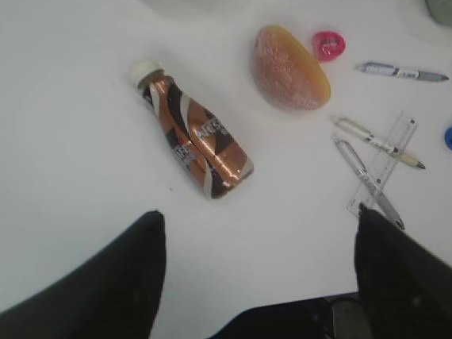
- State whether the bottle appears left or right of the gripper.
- left
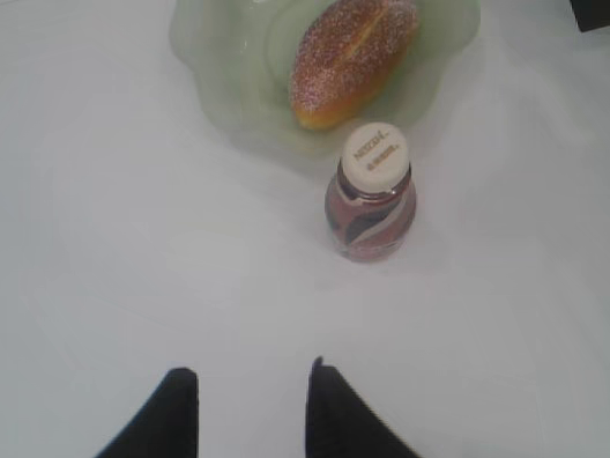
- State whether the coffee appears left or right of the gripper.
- right
